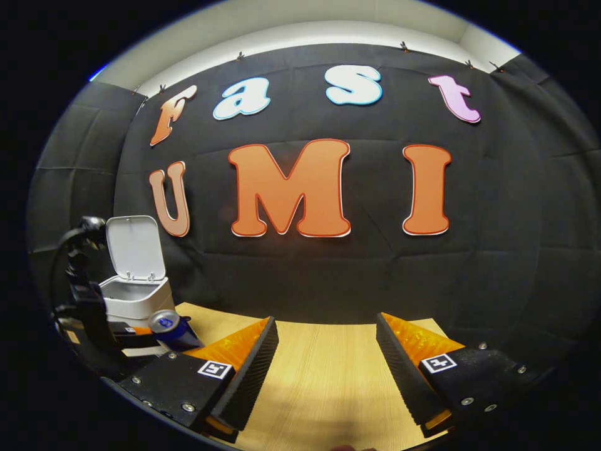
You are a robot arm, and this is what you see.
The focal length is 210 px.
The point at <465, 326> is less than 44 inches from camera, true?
yes
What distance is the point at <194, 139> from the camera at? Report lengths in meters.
I'd estimate 0.625 meters.
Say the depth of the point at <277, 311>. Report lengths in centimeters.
65.8 centimeters from the camera.
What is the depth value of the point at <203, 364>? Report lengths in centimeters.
It's 6.7 centimeters away.
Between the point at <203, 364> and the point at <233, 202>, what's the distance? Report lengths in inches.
Around 23.5 inches.
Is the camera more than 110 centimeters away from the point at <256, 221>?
no
